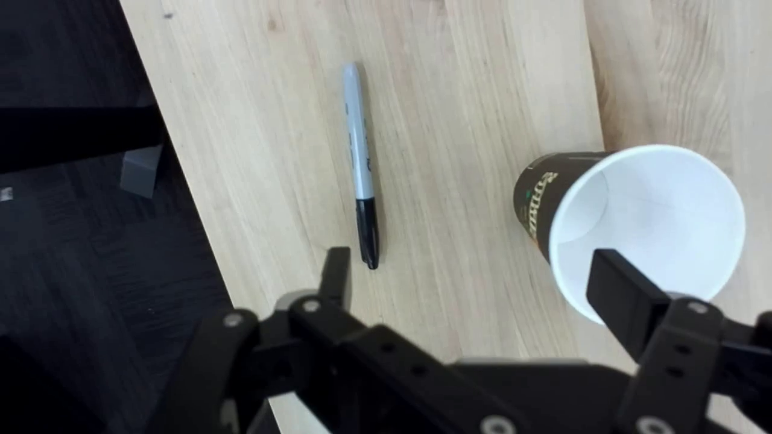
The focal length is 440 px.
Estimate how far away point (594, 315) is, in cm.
20.9
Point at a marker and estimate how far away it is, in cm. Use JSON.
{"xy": [352, 89], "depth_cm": 27.9}
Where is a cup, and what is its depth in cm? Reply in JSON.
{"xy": [644, 201], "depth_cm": 26.0}
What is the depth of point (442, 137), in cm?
29.6
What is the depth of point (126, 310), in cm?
127.0
